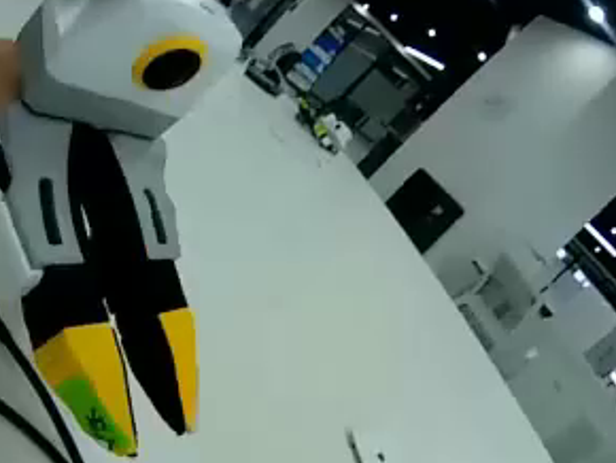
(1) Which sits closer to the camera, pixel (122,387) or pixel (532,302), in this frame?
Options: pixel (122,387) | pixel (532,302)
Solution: pixel (122,387)
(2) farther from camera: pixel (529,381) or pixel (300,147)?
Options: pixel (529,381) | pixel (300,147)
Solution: pixel (300,147)
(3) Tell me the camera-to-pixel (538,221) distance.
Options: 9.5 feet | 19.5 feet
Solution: 9.5 feet
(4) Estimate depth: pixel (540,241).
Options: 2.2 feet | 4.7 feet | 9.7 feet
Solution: 9.7 feet
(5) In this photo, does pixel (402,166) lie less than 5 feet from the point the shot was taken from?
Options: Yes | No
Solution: No
